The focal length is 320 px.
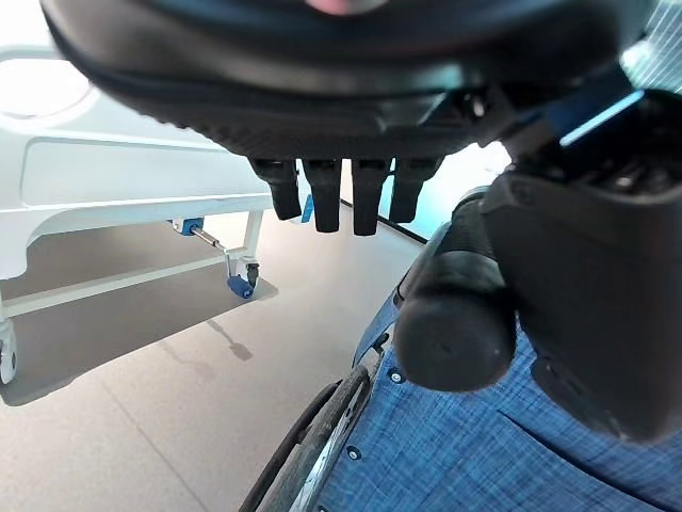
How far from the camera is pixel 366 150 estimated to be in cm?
7.6

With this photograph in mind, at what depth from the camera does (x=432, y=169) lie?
106 millimetres

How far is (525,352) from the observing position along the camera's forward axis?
8.80 inches

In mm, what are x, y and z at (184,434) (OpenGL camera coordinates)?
(-336, -328, -637)

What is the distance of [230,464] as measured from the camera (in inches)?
24.28

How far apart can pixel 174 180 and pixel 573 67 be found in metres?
0.602

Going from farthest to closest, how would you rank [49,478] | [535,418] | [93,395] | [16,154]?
[93,395], [49,478], [16,154], [535,418]

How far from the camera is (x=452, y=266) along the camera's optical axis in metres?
0.099

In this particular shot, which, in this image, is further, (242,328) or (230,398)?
(242,328)

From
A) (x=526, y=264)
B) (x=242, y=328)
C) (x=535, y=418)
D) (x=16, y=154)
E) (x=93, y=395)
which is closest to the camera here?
(x=526, y=264)

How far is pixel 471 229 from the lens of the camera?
0.123 m

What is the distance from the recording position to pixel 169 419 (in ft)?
2.135

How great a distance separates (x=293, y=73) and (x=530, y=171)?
4.4 cm

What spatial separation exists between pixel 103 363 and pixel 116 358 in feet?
0.079

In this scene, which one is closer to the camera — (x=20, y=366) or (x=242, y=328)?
(x=20, y=366)

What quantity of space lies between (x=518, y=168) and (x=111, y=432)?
2.589 feet

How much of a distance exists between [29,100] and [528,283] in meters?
0.526

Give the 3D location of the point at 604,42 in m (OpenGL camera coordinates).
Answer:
(0.036, 0.033, -0.046)

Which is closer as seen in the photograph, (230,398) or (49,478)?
(49,478)

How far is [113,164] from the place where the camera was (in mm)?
454

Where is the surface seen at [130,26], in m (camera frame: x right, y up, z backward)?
(-0.032, 0.034, -0.045)

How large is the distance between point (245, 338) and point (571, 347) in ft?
3.053

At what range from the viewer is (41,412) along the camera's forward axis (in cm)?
58.1
